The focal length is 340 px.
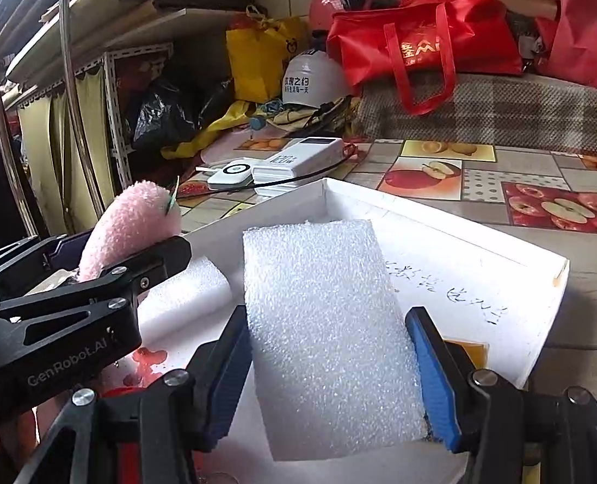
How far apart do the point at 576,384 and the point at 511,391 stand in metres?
0.137

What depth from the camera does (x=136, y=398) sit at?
75 millimetres

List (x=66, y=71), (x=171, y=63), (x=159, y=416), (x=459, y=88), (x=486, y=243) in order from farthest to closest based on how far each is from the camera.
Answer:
(x=171, y=63) > (x=66, y=71) > (x=459, y=88) > (x=486, y=243) > (x=159, y=416)

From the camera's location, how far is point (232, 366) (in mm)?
91

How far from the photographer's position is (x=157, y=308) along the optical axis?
22.2 cm

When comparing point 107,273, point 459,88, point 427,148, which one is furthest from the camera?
point 459,88

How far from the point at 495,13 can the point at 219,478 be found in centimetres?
79.3

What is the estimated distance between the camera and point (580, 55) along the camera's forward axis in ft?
1.272

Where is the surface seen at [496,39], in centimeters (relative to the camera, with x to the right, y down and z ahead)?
(37.6, -39.4, 47.9)

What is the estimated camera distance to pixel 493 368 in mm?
160

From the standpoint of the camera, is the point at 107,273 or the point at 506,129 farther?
the point at 506,129

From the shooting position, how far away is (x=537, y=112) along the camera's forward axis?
49.6 centimetres

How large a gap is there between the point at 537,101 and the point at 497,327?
1.820ft

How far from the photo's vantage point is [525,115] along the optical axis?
20.17 inches

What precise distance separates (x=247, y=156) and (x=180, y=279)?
0.373 m

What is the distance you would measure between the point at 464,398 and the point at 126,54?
1173 millimetres

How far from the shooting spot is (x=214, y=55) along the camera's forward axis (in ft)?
3.473

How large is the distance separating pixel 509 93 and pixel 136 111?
3.360ft

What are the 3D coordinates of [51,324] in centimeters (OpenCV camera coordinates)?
(-8.4, 2.9, 8.9)

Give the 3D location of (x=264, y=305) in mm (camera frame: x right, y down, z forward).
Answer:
(-12, 22, 117)

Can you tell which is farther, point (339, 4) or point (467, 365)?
point (339, 4)

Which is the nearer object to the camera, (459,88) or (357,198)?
(357,198)

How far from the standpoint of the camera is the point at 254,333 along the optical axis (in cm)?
11.2
